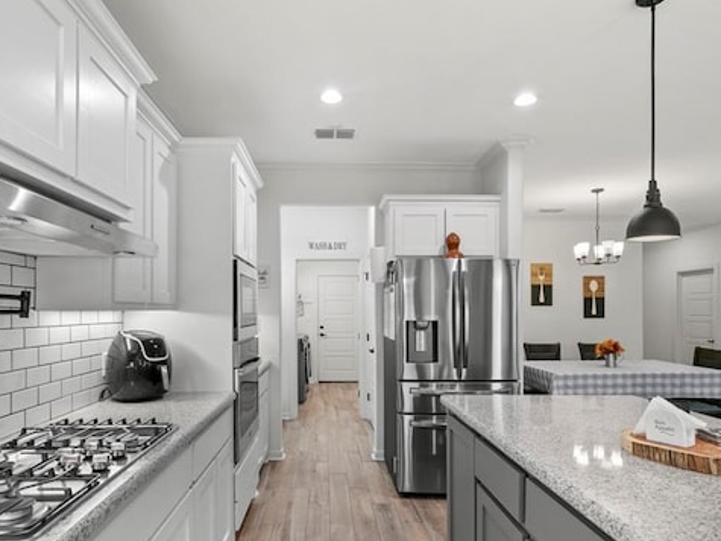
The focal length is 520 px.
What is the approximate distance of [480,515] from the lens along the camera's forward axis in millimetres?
2072

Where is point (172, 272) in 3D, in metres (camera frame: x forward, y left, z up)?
(2.85, 1.04, -0.01)

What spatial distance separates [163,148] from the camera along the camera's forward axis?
2.72 m

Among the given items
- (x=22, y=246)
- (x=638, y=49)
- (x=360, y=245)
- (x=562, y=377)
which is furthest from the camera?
(x=360, y=245)

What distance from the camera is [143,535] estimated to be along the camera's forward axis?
1.54 meters

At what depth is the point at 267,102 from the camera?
331 cm

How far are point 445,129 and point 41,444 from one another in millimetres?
3157

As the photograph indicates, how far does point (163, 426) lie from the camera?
199 cm

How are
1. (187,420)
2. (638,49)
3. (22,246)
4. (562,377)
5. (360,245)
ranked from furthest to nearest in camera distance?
1. (360,245)
2. (562,377)
3. (638,49)
4. (187,420)
5. (22,246)

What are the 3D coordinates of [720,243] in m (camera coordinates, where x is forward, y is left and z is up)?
(7.74, -5.18, 0.38)

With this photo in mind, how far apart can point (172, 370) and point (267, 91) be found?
1.72 m

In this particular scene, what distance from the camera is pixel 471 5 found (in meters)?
2.26

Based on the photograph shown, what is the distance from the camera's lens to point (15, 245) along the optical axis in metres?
1.71

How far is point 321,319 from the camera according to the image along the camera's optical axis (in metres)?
9.47

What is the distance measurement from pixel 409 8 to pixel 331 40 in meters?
0.43

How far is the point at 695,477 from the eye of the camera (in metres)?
1.39

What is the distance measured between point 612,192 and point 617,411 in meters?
4.39

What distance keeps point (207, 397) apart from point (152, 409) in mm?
386

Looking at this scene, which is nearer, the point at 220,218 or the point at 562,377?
the point at 220,218

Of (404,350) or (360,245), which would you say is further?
(360,245)

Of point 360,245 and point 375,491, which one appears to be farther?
point 360,245

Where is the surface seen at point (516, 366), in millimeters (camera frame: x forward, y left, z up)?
(3838, -1136, -705)

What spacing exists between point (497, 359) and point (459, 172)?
181cm
